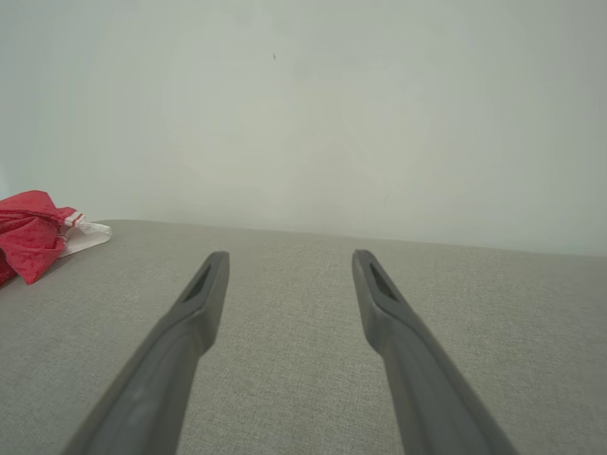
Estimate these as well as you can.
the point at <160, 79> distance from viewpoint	586mm
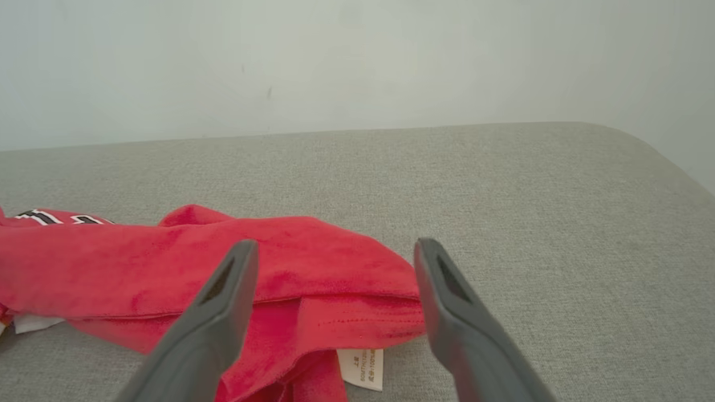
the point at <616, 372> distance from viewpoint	204mm
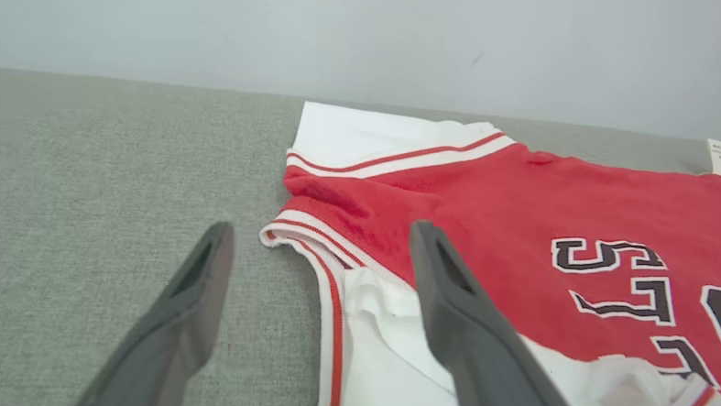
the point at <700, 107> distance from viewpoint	633mm
